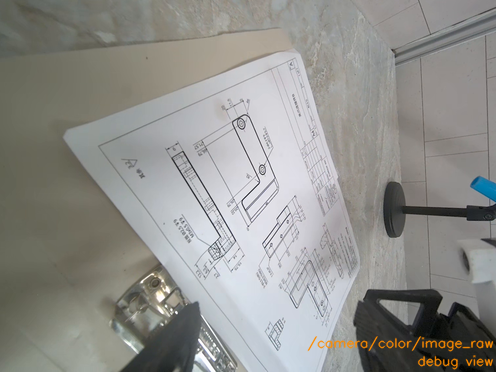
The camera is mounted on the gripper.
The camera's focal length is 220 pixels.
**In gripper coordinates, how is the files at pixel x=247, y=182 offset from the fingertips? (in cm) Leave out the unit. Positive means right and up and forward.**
[-2.4, 1.1, 9.9]

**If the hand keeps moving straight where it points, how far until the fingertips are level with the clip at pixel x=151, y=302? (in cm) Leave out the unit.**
2.3

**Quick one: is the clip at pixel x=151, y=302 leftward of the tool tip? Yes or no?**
Yes

